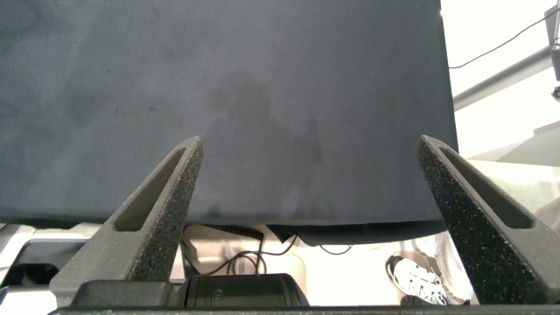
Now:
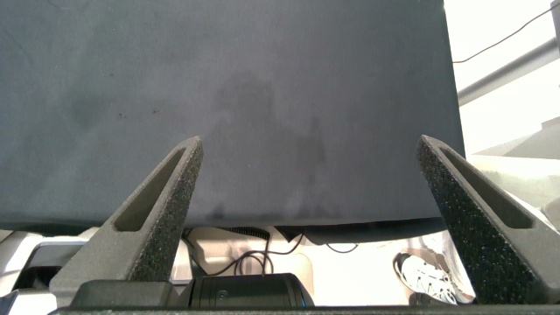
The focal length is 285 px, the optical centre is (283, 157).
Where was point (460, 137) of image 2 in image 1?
[455, 141]
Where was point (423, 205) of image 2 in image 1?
[417, 207]
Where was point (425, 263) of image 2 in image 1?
[417, 266]
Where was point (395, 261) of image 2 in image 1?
[387, 263]
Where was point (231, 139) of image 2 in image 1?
[228, 138]
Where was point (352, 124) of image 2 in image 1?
[349, 126]
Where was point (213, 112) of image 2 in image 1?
[211, 111]
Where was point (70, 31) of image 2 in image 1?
[67, 26]
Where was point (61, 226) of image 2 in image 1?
[54, 221]
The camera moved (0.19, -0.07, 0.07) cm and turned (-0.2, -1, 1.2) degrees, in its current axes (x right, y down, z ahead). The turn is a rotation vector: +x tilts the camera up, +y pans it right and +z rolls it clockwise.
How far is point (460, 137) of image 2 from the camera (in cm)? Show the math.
Same point in image 1: (455, 141)
Lens distortion: small
With the camera's turn undone = (455, 141) rotated by (0.2, 1, -1.2) degrees = (462, 136)
Parallax in x = 462 - 460 = 2 px, too small to triangulate
Estimated depth ~ 35.7 cm
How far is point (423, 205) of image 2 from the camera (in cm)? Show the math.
Same point in image 1: (417, 207)
Lens distortion: small
With the camera's turn undone = (417, 207) rotated by (0.2, 1, -1.2) degrees = (424, 204)
Parallax in x = 424 - 423 = 1 px, too small to triangulate
Estimated depth ~ 32.9 cm
